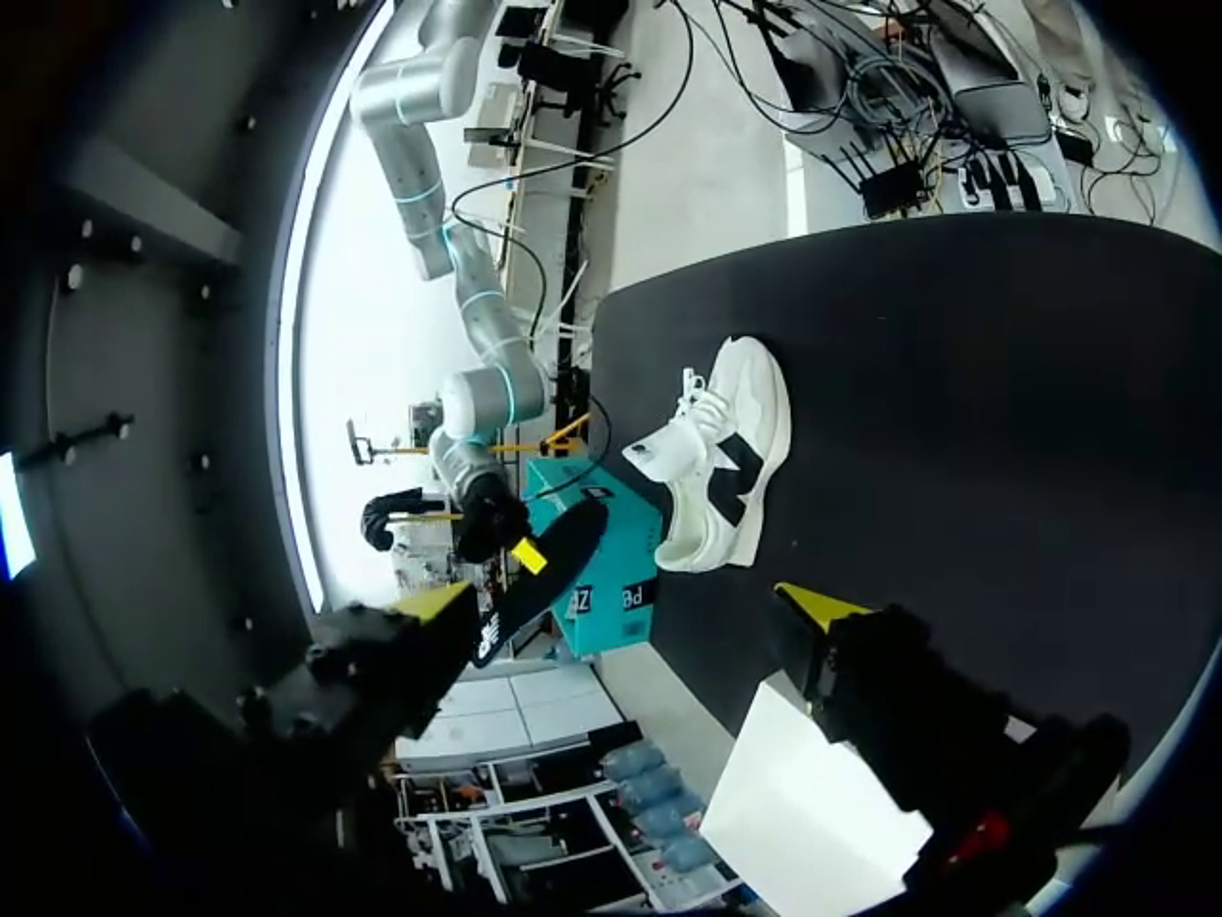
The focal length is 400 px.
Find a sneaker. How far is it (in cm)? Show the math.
Position in the image: (718, 453)
Endpoints: (668, 570), (741, 339)
Size in pixels = sqrt((741 - 668)^2 + (570 - 339)^2) = 242 px
True size ≈ 28.1 cm
Depth = focal length * true size / size in pixels = 400 * 28.1 / 242 = 46.4 cm
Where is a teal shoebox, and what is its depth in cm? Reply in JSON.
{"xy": [604, 612], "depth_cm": 67.9}
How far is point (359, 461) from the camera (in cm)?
226.4
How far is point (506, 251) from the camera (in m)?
2.541
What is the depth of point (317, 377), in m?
2.593
